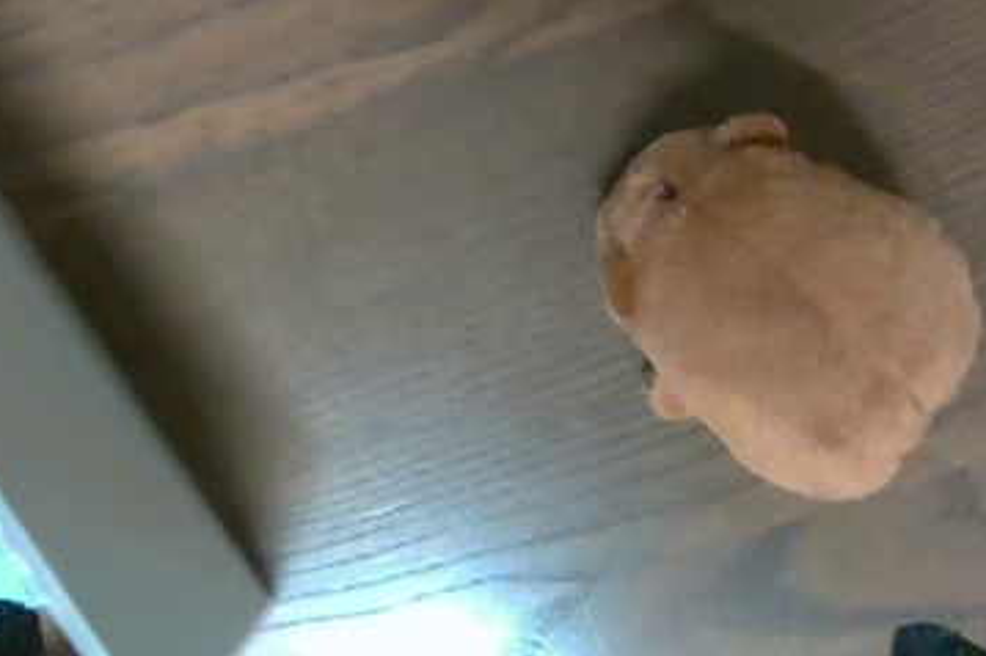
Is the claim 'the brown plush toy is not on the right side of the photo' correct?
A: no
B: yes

A: no

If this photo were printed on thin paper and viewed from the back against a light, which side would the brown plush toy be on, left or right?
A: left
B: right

A: left

